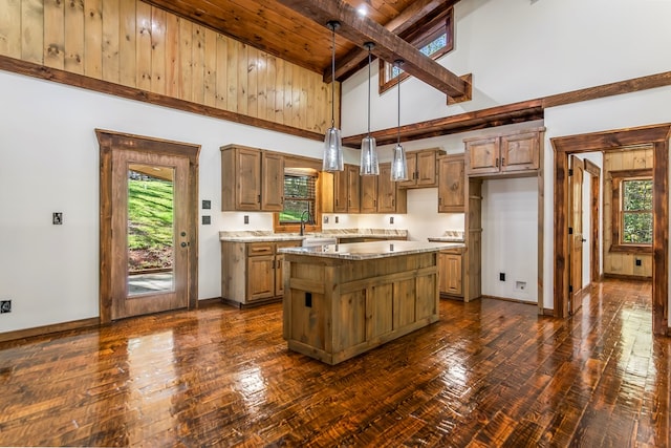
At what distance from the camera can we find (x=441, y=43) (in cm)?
564

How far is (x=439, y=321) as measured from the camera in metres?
4.18

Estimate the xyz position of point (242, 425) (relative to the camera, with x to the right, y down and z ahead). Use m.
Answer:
(-0.53, 1.16, 2.08)

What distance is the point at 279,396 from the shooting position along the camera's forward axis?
2.42 metres

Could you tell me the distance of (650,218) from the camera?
6.80 meters

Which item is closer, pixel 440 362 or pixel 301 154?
pixel 440 362

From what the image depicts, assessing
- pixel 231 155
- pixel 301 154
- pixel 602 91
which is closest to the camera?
pixel 602 91

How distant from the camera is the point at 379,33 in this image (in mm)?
3555

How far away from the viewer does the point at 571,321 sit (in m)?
4.19

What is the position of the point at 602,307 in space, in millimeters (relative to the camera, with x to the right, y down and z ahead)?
(3541, 1113, 4789)

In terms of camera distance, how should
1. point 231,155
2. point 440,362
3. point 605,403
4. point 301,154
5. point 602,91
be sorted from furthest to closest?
1. point 301,154
2. point 231,155
3. point 602,91
4. point 440,362
5. point 605,403

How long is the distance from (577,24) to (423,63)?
1844mm

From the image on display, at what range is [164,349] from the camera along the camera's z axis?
129 inches

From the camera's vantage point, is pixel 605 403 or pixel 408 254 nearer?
pixel 605 403

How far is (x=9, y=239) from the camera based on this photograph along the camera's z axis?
352 centimetres

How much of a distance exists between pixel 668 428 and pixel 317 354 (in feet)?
7.45

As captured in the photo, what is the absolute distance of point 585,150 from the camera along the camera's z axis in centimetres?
424

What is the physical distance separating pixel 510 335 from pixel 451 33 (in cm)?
433

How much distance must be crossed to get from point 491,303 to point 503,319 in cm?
84

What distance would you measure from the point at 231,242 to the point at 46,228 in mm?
1987

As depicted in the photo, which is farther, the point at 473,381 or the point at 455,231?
the point at 455,231

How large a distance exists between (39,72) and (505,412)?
5.07 metres

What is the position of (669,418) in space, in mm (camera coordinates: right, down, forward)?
(1995, 1159, 2156)
